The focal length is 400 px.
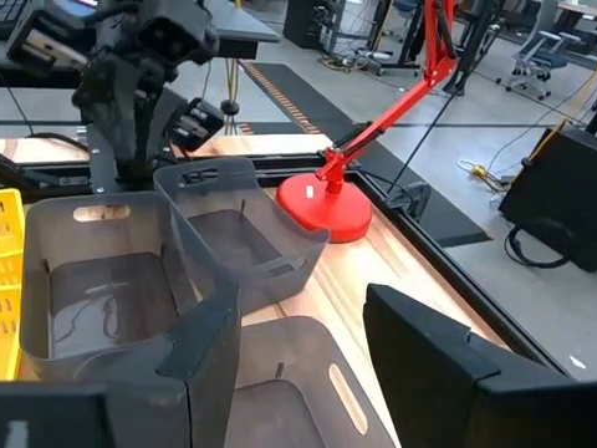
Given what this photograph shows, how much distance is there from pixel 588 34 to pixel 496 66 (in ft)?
3.380

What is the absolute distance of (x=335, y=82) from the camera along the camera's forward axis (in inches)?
154.20

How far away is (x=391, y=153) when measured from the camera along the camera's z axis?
2.884m

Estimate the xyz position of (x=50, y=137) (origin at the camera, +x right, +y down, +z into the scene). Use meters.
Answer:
(-0.401, -0.140, 0.621)

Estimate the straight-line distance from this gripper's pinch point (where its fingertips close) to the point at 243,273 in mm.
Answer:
286

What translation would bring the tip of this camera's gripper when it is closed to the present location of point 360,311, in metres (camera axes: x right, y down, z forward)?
(0.068, 0.083, 0.366)

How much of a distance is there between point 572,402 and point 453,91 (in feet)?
15.710

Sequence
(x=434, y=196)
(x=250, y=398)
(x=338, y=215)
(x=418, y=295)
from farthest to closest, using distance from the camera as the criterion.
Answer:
(x=434, y=196) > (x=338, y=215) > (x=418, y=295) > (x=250, y=398)

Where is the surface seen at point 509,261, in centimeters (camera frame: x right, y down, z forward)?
(105.5, 19.2, 209.3)

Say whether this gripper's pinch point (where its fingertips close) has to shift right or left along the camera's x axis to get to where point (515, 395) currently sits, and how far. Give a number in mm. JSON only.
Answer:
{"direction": "right", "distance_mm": 26}

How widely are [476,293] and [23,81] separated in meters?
0.856

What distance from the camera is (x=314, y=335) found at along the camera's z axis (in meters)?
0.355

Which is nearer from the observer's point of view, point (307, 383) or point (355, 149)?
point (307, 383)

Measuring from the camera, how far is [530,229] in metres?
2.296

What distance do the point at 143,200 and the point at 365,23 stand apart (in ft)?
16.315

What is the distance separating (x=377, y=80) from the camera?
426.9cm

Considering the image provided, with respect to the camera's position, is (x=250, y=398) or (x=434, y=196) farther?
(x=434, y=196)

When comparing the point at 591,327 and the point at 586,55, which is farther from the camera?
the point at 586,55

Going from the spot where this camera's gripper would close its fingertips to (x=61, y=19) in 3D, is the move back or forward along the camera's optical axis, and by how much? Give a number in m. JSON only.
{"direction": "forward", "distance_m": 0.171}

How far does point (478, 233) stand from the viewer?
2.255 meters

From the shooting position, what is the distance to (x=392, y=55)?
4.774 metres

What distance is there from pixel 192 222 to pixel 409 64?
4.784 m

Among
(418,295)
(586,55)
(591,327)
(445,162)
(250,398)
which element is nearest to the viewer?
(250,398)

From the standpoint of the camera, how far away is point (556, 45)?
4.612m

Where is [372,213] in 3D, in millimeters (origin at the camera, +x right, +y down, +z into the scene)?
(110, -16, 615)

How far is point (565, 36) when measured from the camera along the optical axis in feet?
14.784

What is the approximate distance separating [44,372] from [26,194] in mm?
310
